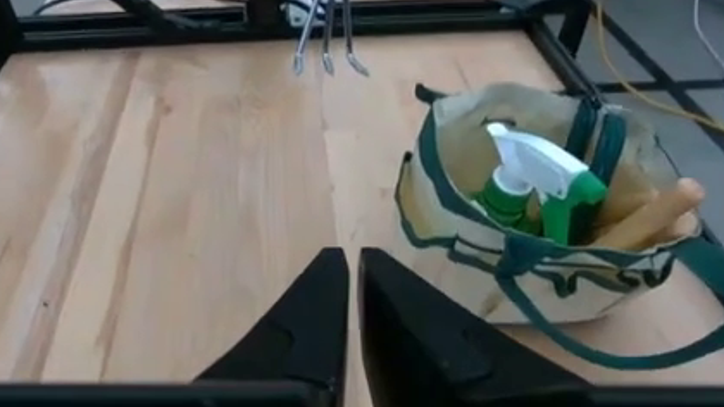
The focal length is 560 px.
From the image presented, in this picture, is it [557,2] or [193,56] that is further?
[557,2]

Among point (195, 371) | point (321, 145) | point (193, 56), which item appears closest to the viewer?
point (195, 371)

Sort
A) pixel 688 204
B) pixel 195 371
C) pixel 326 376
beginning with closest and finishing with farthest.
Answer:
1. pixel 326 376
2. pixel 688 204
3. pixel 195 371

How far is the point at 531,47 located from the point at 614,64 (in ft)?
6.205

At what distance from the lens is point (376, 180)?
57.3 cm

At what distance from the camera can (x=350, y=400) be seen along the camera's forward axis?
0.408 meters

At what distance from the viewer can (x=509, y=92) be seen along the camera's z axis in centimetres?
44.7

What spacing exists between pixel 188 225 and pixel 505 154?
11.55 inches

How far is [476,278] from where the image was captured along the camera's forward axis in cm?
39.6

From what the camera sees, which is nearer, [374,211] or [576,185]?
[576,185]

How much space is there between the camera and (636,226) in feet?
1.190

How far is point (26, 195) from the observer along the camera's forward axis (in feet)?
1.717

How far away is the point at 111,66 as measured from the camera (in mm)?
698

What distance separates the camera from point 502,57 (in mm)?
755

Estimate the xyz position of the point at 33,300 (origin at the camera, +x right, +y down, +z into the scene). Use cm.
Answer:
(-27.7, 8.3, 44.1)

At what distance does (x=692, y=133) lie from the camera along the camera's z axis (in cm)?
211.3

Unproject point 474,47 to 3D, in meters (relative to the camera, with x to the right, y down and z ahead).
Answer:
(0.151, -0.213, 0.771)

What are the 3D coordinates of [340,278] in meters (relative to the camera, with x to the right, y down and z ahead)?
(-0.004, 0.012, 0.090)

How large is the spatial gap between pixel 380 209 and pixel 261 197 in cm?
11.7

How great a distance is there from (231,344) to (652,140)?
34.0cm

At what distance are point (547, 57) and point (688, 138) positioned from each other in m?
1.606

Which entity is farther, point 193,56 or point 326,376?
point 193,56

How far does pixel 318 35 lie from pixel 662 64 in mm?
2160
